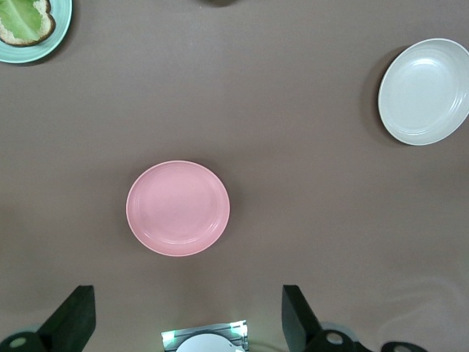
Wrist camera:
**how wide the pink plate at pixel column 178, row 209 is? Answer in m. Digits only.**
0.197

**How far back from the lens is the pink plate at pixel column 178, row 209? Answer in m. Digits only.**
0.630

